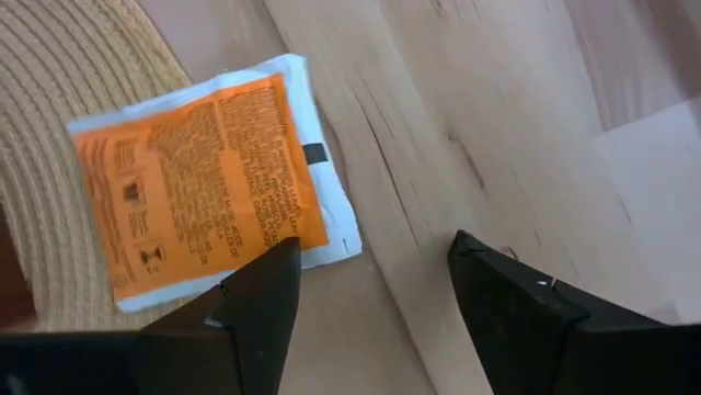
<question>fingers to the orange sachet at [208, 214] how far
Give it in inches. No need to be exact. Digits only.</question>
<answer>2</answer>
